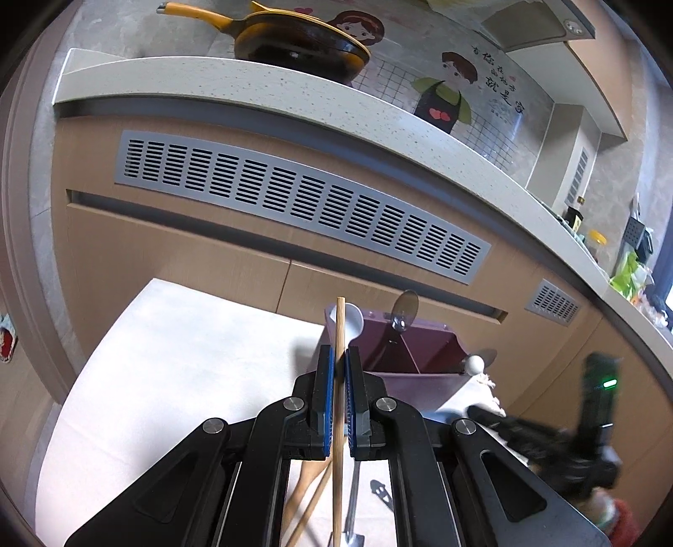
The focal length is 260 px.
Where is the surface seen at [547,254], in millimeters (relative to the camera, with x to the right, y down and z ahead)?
(422, -60, 394)

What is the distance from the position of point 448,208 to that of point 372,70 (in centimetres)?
67.9

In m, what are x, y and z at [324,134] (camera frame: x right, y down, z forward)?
(-0.016, -0.180, 0.275)

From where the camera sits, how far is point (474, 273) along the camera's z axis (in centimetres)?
39.8

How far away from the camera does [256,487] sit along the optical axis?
0.04m

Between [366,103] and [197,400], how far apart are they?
1.212ft

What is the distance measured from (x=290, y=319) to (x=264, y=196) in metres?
0.19

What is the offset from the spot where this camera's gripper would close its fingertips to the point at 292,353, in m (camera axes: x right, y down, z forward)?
(-0.061, 0.059, 0.211)

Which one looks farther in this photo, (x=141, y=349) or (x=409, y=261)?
(x=409, y=261)

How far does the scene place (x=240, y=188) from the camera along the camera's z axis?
11.66 inches

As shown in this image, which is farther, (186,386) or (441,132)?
(441,132)

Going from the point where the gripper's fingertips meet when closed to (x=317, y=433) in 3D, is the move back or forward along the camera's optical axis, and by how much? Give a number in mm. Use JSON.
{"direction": "back", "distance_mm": 61}

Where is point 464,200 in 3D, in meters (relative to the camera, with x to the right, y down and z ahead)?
(0.185, -0.121, 0.331)

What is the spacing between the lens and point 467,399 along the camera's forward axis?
1.207 feet

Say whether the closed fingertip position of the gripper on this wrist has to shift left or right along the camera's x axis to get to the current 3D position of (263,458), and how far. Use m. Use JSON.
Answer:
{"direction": "left", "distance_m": 0.019}

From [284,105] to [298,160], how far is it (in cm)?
7.4

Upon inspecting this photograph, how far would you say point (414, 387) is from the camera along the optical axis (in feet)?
0.80

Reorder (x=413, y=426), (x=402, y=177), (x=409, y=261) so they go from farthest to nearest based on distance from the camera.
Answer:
(x=409, y=261) > (x=402, y=177) > (x=413, y=426)

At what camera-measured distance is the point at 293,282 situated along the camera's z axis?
0.38 m

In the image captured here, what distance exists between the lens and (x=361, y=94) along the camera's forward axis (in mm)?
230

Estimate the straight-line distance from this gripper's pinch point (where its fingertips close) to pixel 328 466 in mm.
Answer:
173

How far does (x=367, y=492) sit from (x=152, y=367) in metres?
0.27

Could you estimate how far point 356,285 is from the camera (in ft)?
1.27

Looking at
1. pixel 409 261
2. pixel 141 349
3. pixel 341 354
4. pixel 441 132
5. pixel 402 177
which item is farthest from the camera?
pixel 409 261

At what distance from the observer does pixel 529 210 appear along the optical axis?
31.8 centimetres

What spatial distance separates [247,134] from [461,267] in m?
0.37

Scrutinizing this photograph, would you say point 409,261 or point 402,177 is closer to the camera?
point 402,177
